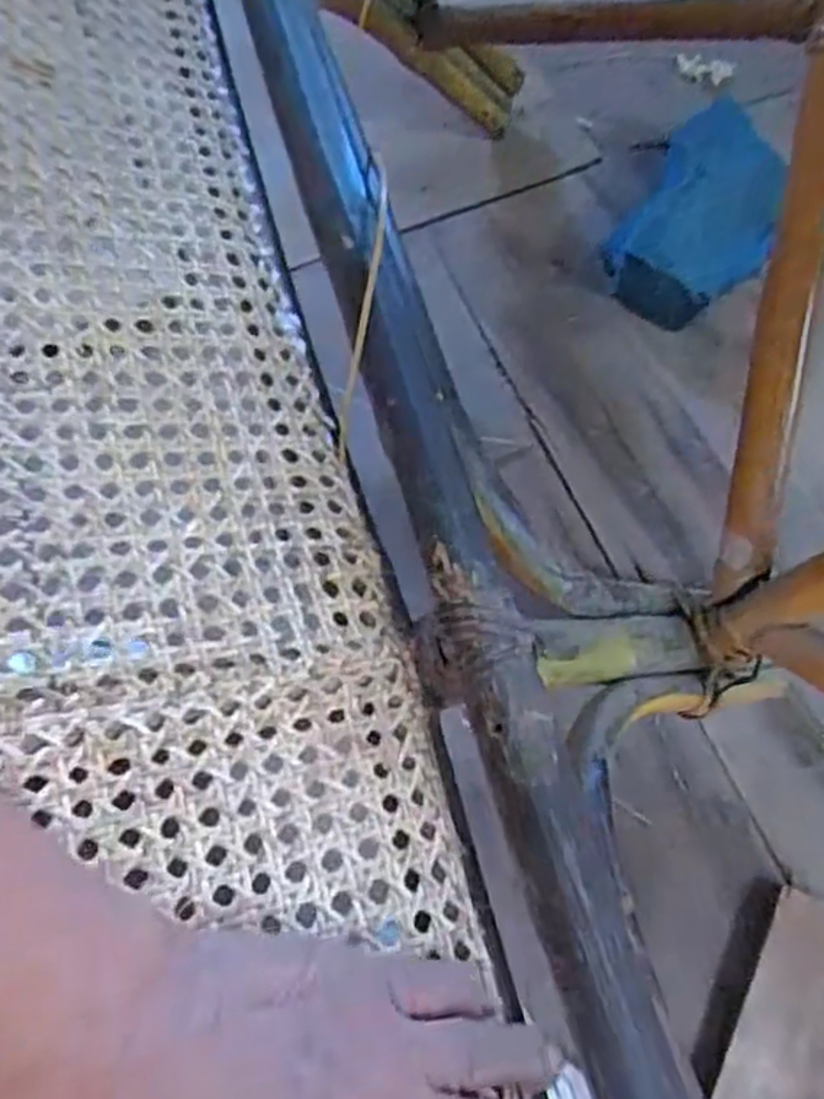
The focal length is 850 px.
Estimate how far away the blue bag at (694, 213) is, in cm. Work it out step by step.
Opposite edges: (743, 108), (624, 307)
Actual span ≈ 19.5 cm
Apparent span = √((743 − 624)² + (307 − 108)²) = 232 px
Distance = focal length × actual span / apparent span = 850 × 19.5 / 232 = 71.4 cm
